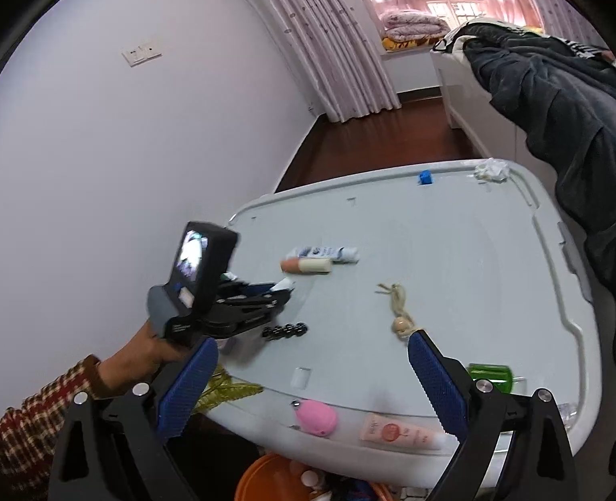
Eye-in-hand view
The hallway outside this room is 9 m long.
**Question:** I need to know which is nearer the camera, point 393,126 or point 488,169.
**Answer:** Point 488,169, it seems.

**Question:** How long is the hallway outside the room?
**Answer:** 9 m

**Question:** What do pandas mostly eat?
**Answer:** Giant pandas mostly eat bamboo.

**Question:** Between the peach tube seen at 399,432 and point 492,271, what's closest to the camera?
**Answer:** The peach tube seen at 399,432, I think.

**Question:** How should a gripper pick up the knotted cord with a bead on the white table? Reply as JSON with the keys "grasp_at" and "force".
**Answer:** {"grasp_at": "the bead or the knotted part of the cord", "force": "gentle but firm"}

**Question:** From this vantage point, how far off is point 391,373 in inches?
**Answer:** Point 391,373 sits about 8.0 inches away.

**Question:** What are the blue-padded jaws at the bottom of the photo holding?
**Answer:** Nothing; they are open and empty.

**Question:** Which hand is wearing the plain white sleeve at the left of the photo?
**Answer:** The sleeve is checked, not plain white.

